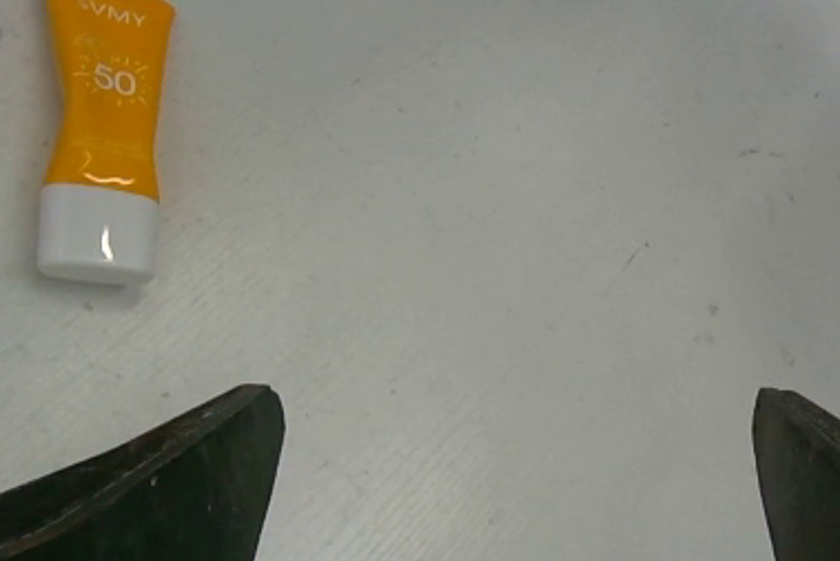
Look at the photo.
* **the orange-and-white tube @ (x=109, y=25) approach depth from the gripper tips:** 0.186 meters
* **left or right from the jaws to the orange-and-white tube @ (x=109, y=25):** left
